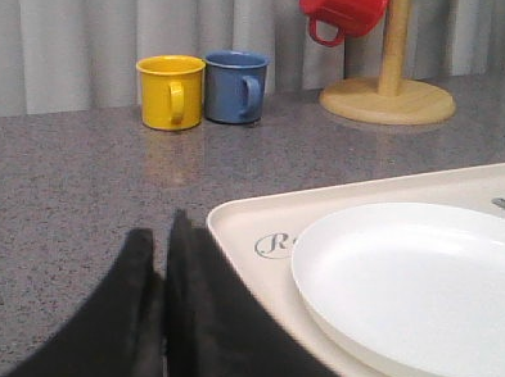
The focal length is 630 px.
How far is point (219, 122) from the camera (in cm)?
72.0
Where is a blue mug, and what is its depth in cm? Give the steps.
Pixel: (235, 73)
Opposite edges: (206, 86), (264, 86)
Apparent size = 264 - 206 = 58 px
Real size ~ 6.7 cm
Depth = focal length * real size / apparent size = 630 * 6.7 / 58 = 72.8 cm
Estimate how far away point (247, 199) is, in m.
0.507
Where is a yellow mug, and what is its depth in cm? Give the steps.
Pixel: (172, 77)
Opposite edges: (141, 92), (202, 92)
Apparent size = 202 - 141 = 61 px
Real size ~ 6.7 cm
Depth = focal length * real size / apparent size = 630 * 6.7 / 61 = 69.2 cm
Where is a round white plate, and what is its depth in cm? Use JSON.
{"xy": [458, 301], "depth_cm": 39.1}
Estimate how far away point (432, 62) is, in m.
0.870
